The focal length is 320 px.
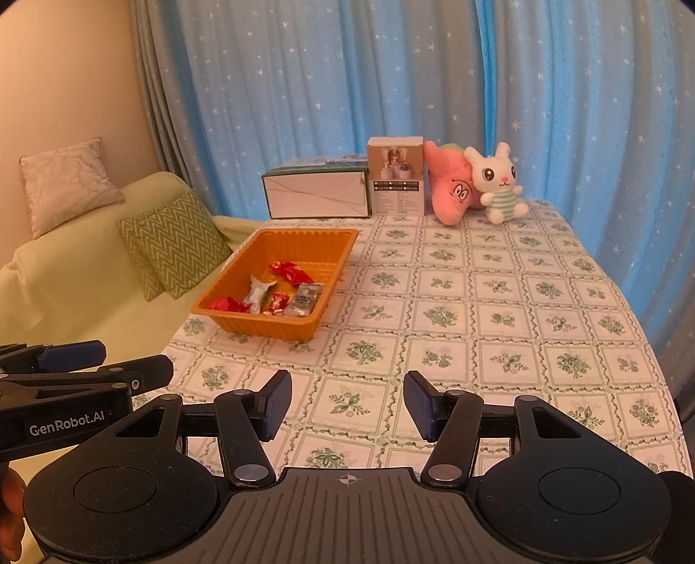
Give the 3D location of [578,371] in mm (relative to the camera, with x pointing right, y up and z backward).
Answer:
(319, -118, -361)

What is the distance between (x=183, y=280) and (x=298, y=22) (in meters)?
1.091

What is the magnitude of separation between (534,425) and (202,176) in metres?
1.687

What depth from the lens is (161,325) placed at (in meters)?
1.088

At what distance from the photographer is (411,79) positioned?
86.0 cm

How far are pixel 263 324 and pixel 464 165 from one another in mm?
585

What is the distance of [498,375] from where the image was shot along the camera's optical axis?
1.268ft

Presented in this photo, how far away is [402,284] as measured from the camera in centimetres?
57.4

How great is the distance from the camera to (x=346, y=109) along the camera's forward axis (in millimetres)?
1025

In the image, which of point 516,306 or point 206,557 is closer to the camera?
point 206,557

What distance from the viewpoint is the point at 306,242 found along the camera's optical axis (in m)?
0.653

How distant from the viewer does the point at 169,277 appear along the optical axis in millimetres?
1227

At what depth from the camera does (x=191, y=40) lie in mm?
1051

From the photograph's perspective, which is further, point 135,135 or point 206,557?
point 135,135

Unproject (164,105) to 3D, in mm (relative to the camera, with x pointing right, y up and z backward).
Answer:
(-898, 885, -1278)

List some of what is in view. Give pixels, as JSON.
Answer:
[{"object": "orange tray", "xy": [335, 263]}]

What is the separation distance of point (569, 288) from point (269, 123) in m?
1.167
